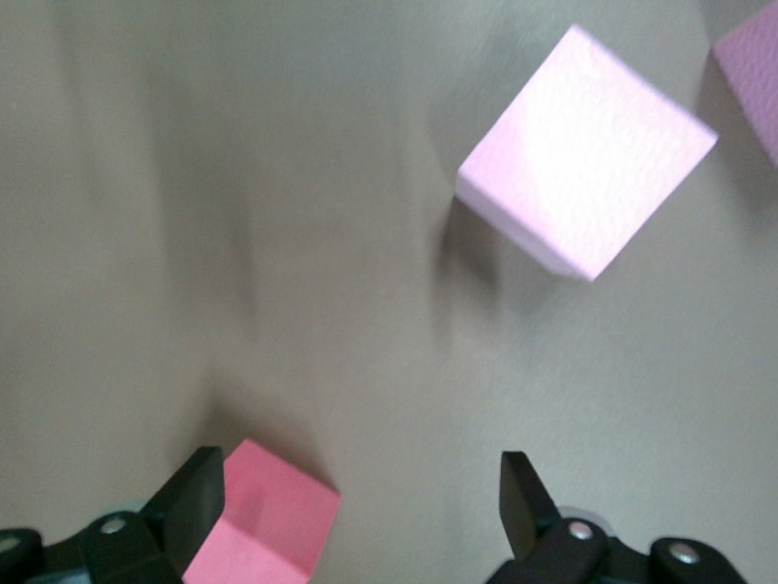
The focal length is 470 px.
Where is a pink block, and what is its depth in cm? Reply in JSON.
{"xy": [584, 152], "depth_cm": 15.5}
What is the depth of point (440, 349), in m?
0.23
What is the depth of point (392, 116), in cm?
22.0
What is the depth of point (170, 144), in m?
0.23
